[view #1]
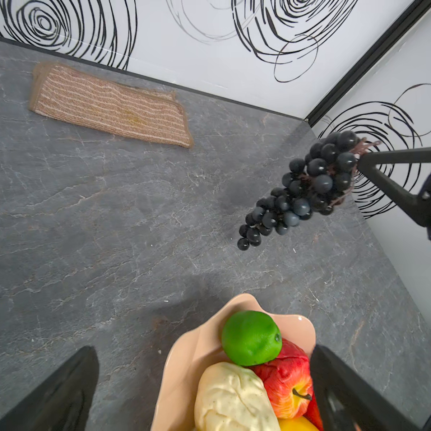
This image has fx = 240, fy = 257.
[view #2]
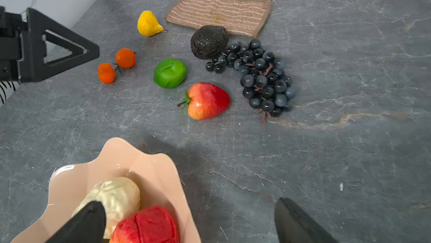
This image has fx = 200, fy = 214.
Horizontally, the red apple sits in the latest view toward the left.
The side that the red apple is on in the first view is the right.
